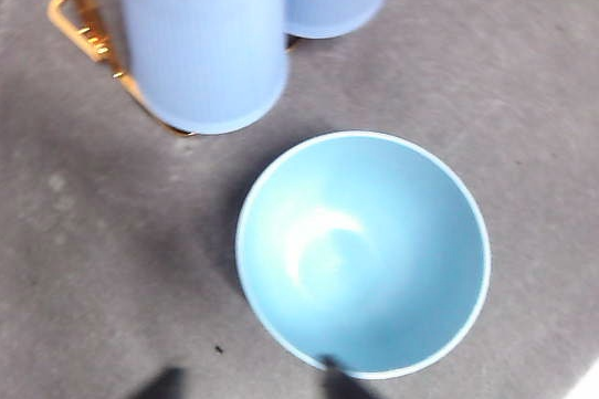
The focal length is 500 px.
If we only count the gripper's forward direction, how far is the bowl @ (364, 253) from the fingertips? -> 17.2cm
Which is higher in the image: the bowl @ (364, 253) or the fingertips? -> The bowl @ (364, 253)
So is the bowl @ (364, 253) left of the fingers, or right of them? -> Right
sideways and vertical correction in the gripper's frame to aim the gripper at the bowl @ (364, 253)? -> Right by 6.4cm; down by 3.4cm
